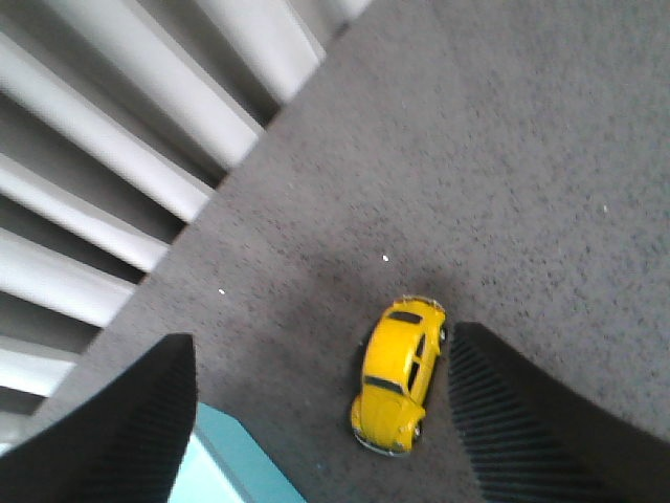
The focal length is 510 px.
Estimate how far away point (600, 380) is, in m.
0.34
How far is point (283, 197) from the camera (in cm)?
56.2
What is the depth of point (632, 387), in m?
0.33
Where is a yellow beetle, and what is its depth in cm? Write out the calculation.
Pixel: (410, 330)
Edge pixels: (377, 452), (418, 297)
Apparent size = sqrt((418 - 377)**2 + (452 - 297)**2) = 160 px
Actual size ~ 11.9 cm
Distance = focal length * actual size / apparent size = 510 * 11.9 / 160 = 37.9 cm
